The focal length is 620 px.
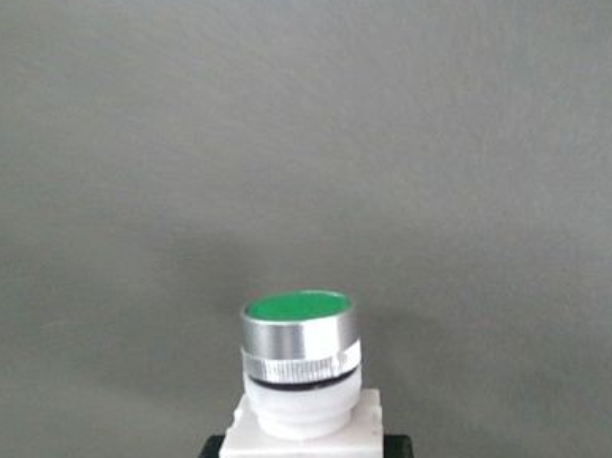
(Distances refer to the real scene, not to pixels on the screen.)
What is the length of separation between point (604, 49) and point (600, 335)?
0.090 meters

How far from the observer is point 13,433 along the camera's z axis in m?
0.225

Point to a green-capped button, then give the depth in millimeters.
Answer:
[300,355], 138 millimeters

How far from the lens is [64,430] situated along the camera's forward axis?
22.3 centimetres

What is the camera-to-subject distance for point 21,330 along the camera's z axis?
21.6 centimetres

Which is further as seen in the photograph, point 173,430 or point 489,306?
point 173,430

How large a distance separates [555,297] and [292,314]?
97mm

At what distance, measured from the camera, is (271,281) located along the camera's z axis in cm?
20.3

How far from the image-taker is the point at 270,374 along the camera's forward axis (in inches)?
5.53

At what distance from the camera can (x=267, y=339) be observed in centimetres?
14.0

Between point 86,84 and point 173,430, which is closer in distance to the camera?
point 86,84

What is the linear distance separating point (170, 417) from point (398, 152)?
121 mm

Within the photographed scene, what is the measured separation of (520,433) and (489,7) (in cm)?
13.9

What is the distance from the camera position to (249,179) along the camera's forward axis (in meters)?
0.197

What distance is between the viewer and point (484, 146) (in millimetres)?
187

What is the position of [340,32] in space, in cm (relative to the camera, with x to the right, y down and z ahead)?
(1.0, -5.8, 18.6)

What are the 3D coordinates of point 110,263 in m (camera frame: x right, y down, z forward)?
(-0.065, 0.012, 0.208)
